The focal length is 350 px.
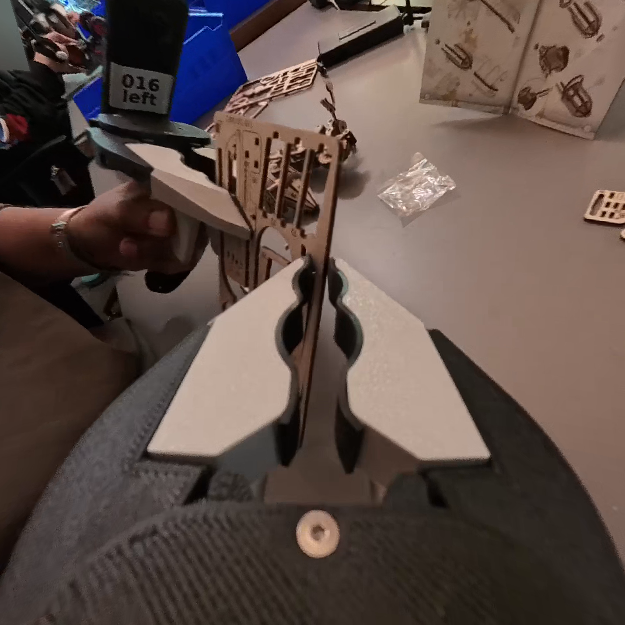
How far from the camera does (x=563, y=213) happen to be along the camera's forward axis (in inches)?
9.67

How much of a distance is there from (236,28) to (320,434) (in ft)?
2.913

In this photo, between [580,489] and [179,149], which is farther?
[179,149]

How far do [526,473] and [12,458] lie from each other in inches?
10.80

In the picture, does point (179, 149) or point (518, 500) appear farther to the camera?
point (179, 149)

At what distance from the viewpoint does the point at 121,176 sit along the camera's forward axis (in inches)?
23.89

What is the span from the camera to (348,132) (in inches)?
13.33

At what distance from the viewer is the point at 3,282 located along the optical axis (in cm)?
30.2

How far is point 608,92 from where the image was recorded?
9.68 inches

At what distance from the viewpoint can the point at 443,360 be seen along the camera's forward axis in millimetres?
85

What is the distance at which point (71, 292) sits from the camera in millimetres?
424

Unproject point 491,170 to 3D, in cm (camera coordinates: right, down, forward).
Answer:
(15.5, -12.3, 29.2)

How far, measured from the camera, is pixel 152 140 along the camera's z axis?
222mm

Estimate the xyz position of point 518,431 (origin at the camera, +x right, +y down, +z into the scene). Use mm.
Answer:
(40, 23, 69)

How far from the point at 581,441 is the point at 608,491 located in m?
0.023

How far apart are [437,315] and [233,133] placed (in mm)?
174

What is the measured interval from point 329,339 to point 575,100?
0.274 metres

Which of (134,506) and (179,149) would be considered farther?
(179,149)

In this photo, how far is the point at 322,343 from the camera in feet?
0.899

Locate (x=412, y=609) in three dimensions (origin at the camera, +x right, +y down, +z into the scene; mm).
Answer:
(12, 36, 45)

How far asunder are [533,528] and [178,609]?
0.051 meters
